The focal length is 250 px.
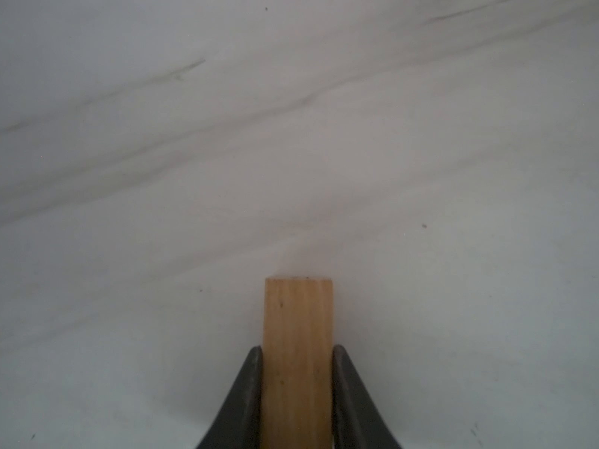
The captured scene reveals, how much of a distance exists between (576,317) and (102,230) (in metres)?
0.20

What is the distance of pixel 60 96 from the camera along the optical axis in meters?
0.12

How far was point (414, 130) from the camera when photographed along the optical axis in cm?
10.8

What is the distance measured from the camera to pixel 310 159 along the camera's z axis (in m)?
0.11

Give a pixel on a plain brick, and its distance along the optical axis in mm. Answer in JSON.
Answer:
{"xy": [297, 311], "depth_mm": 88}

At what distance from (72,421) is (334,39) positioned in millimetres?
191

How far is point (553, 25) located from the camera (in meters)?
0.11

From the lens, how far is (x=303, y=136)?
11.1 cm

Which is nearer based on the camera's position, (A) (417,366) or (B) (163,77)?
(A) (417,366)

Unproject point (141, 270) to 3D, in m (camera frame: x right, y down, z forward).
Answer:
(-0.069, 0.018, 0.110)

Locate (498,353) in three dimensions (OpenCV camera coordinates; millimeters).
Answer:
(75, 45, 96)

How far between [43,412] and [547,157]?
0.753 feet

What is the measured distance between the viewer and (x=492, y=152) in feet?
0.34

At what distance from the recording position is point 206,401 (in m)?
0.10

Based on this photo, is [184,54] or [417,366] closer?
[417,366]

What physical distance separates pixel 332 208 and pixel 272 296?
0.04 metres

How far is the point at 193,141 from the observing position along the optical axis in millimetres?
115
